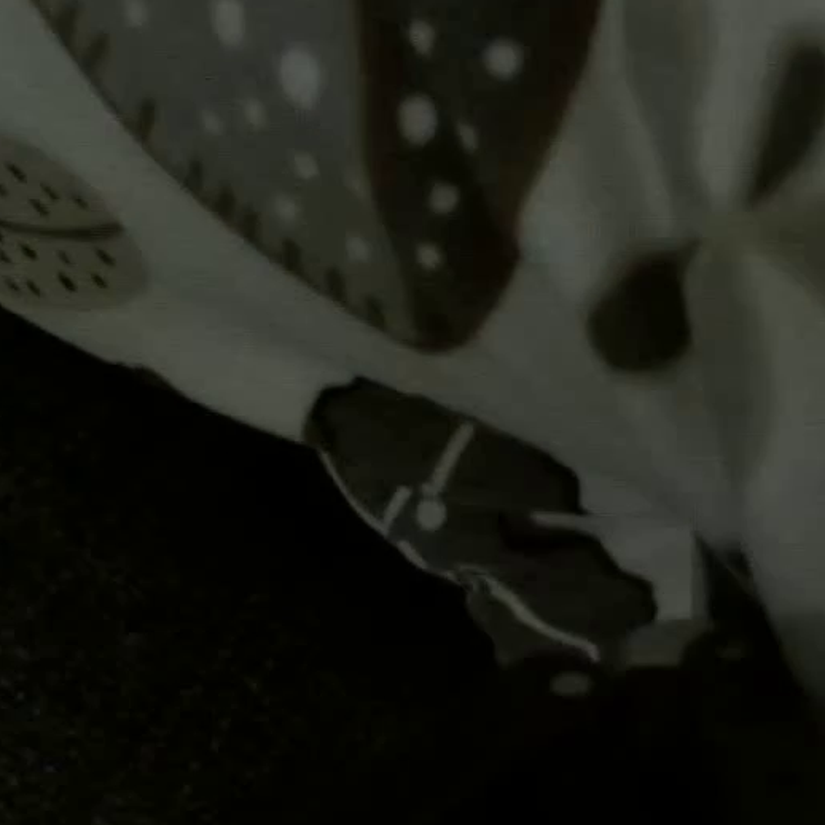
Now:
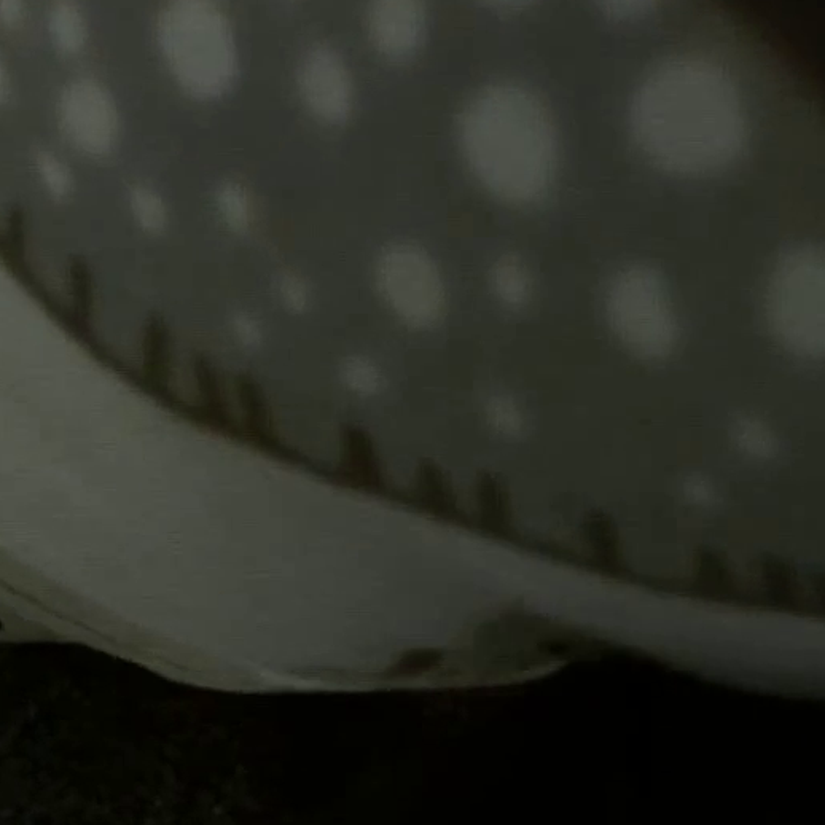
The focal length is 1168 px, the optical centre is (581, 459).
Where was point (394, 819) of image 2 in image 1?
on the gripper
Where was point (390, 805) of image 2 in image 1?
on the gripper
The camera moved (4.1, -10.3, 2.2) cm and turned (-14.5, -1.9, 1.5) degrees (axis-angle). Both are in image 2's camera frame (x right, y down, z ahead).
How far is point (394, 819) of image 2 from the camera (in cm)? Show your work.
In image 1: it moves with the camera, so can't triangulate
Depth ~ 9.9 cm
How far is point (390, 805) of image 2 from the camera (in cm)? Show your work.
In image 1: it moves with the camera, so can't triangulate
Depth ~ 10.1 cm
